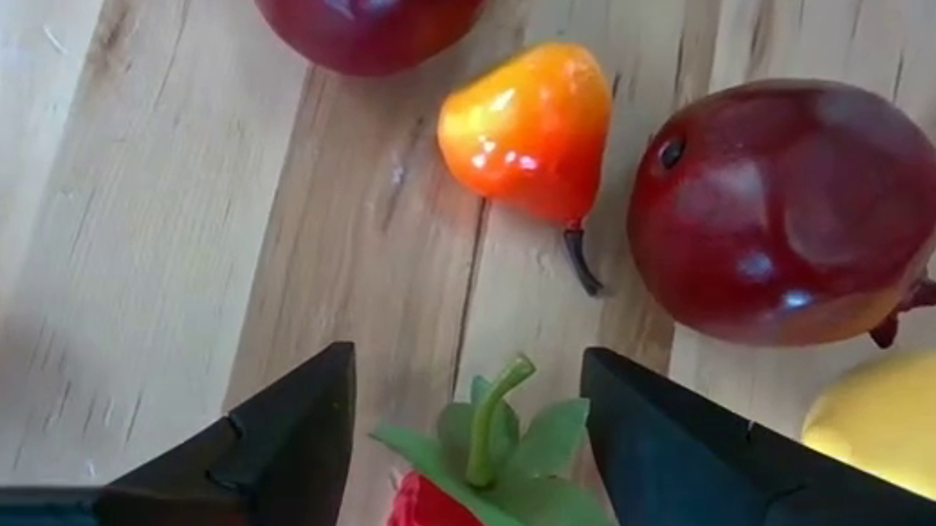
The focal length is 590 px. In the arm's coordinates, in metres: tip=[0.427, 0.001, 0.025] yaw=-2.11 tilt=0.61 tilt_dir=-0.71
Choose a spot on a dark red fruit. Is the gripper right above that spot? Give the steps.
Dark red fruit: at (785, 208)
Spot straight below the gripper: (470, 382)
Error right in the picture ≈ 0.041 m
Error up in the picture ≈ 0.022 m
Picture right, in the arm's axes = (cos(yaw), sin(yaw)) = (cos(-2.11), sin(-2.11)) = (-0.513, -0.858)
Picture up, in the arm's axes = (-sin(yaw), cos(yaw)) = (0.858, -0.513)
Move = error right × picture right + error up × picture up = 0.041 × (-0.513, -0.858) + 0.022 × (0.858, -0.513) = (-0.002, -0.046) m
Target = tip + move = (0.427, 0.001) + (-0.002, -0.046) = (0.425, -0.045) m
Length of the move = √((-0.002)² + (-0.046)²) = 0.046 m
Lined up (within 0.02 m)? 0.046 ≥ 0.02, so no
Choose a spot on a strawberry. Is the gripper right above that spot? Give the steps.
Strawberry: at (484, 503)
Spot straight below the gripper: (470, 382)
Error right in the picture ≈ -0.001 m
Error up in the picture ≈ -0.019 m
Picture right, in the arm's axes = (cos(yaw), sin(yaw)) = (cos(-2.11), sin(-2.11)) = (-0.513, -0.858)
Picture up, in the arm's axes = (-sin(yaw), cos(yaw)) = (0.858, -0.513)
Move = error right × picture right + error up × picture up = -0.001 × (-0.513, -0.858) + (-0.019) × (0.858, -0.513) = (-0.016, 0.011) m
Target = tip + move = (0.427, 0.001) + (-0.016, 0.011) = (0.411, 0.012) m
Length of the move = √((-0.016)² + 0.011²) = 0.019 m
Lined up (within 0.02 m)? 0.019 < 0.02, so yes
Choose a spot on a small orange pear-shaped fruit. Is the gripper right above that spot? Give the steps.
Small orange pear-shaped fruit: at (532, 128)
Spot straight below the gripper: (470, 382)
Error right in the picture ≈ 0.007 m
Error up in the picture ≈ 0.040 m
Picture right, in the arm's axes = (cos(yaw), sin(yaw)) = (cos(-2.11), sin(-2.11)) = (-0.513, -0.858)
Picture up, in the arm's axes = (-sin(yaw), cos(yaw)) = (0.858, -0.513)
Move = error right × picture right + error up × picture up = 0.007 × (-0.513, -0.858) + 0.040 × (0.858, -0.513) = (0.031, -0.027) m
Target = tip + move = (0.427, 0.001) + (0.031, -0.027) = (0.458, -0.026) m
Length of the move = √(0.031² + (-0.027)²) = 0.041 m
Lined up (within 0.02 m)? 0.041 ≥ 0.02, so no
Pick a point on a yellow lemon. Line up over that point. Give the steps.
Yellow lemon: at (908, 424)
Spot straight below the gripper: (470, 382)
Error right in the picture ≈ 0.067 m
Error up in the picture ≈ -0.008 m
Picture right, in the arm's axes = (cos(yaw), sin(yaw)) = (cos(-2.11), sin(-2.11)) = (-0.513, -0.858)
Picture up, in the arm's axes = (-sin(yaw), cos(yaw)) = (0.858, -0.513)
Move = error right × picture right + error up × picture up = 0.067 × (-0.513, -0.858) + (-0.008) × (0.858, -0.513) = (-0.041, -0.053) m
Target = tip + move = (0.427, 0.001) + (-0.041, -0.053) = (0.386, -0.052) m
Length of the move = √((-0.041)² + (-0.053)²) = 0.067 m
Lined up before the move (within 0.02 m)? 0.067 ≥ 0.02, so no
